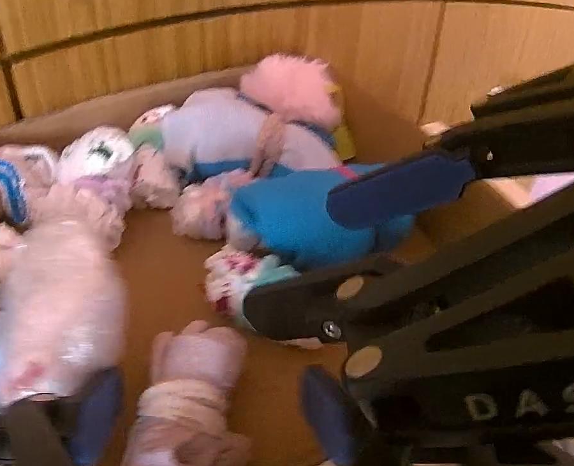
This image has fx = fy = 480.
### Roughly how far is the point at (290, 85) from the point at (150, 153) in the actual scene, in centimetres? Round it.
About 9 cm, straight-line.

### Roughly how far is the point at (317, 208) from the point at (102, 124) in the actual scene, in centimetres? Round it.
About 13 cm, straight-line.

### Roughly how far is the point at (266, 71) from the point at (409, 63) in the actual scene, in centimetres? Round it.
About 15 cm, straight-line.

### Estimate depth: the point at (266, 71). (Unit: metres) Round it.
Roughly 0.28 m from the viewpoint.

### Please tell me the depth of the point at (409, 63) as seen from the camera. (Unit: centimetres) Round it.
The point at (409, 63) sits about 36 cm away.

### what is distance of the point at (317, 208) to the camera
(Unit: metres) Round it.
Roughly 0.22 m from the viewpoint.

